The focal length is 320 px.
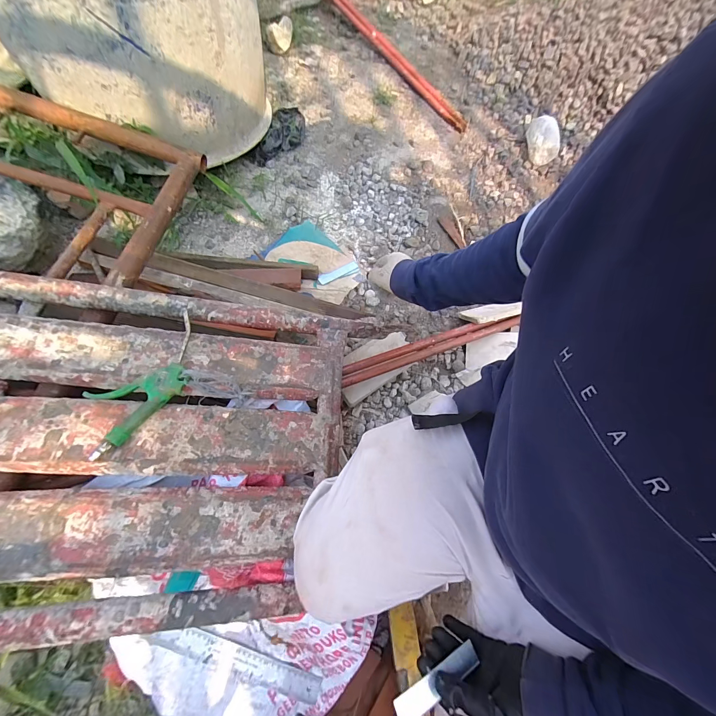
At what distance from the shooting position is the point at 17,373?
1.513ft

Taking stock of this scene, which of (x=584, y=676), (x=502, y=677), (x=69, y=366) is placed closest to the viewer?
(x=584, y=676)

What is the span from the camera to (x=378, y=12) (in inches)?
49.40

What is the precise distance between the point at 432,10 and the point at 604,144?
1.540m

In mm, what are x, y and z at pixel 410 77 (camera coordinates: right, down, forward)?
(177, -946, 1076)

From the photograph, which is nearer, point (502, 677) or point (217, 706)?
point (502, 677)

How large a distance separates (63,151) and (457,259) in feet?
2.716

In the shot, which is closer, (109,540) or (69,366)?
(109,540)

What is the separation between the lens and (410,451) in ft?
1.309

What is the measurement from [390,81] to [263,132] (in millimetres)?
488

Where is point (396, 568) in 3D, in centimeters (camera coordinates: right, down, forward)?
(4.4, 23.8, 36.0)

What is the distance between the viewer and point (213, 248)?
88.6 cm

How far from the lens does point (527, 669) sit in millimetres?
346

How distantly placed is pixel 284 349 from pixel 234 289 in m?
0.263

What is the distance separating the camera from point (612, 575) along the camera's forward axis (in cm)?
21.3

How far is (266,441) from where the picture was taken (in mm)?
521

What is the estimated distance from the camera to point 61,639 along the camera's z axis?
38.0 centimetres

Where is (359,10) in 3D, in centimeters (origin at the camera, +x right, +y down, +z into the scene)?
(0.4, -136.5, 125.5)

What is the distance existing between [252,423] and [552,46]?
4.707 feet

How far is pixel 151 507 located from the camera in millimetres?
447

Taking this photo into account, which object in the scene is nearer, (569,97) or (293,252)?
(293,252)

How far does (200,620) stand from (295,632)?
170mm

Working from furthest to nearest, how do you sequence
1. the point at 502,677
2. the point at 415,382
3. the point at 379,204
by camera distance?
the point at 379,204, the point at 415,382, the point at 502,677
